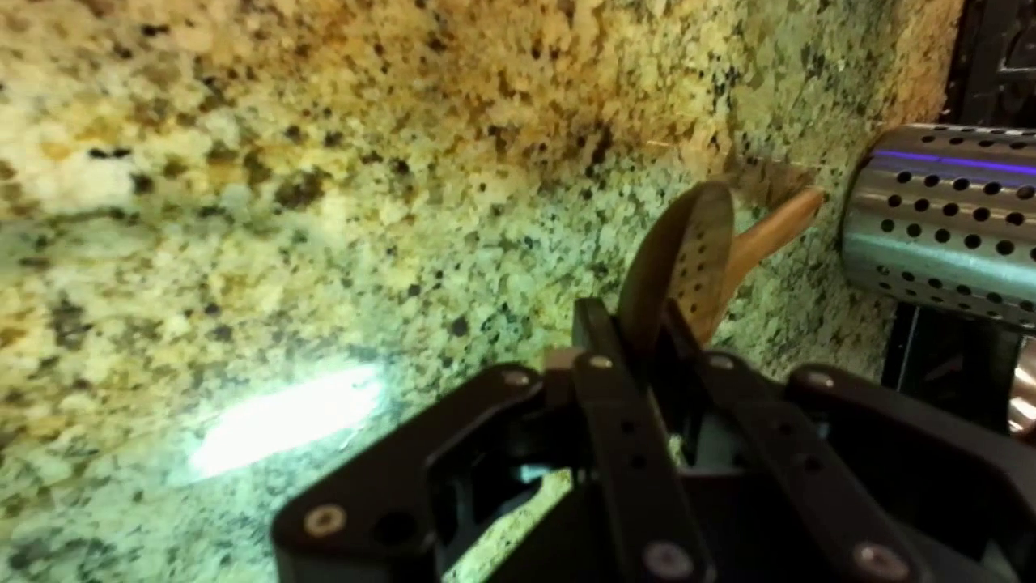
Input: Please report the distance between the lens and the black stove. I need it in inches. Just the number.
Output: 19.6
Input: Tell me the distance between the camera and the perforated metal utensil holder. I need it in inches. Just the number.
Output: 13.5
